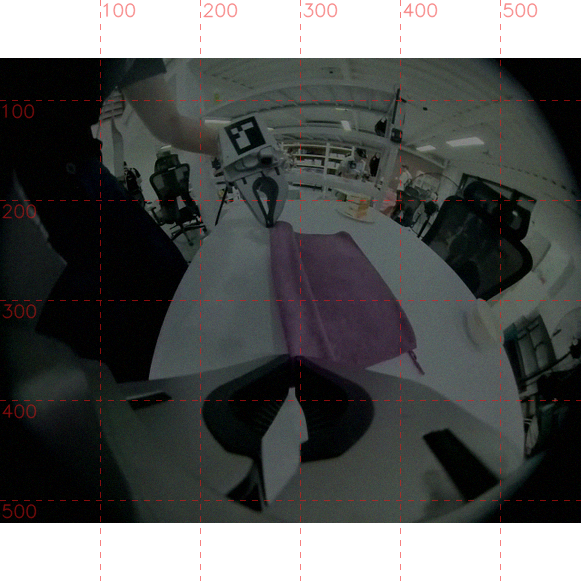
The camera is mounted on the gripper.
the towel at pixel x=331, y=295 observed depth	19.5 cm
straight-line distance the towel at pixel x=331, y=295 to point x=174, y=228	253.5 cm
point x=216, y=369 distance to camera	12.9 cm
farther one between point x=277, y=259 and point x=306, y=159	Point x=306, y=159
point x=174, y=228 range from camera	164.7 cm
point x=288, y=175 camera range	115.2 cm
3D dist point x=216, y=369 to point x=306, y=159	656.1 cm
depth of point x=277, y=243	24.0 cm
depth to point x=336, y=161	379.3 cm
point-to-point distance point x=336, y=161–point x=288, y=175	459.5 cm
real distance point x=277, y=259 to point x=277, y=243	4.1 cm
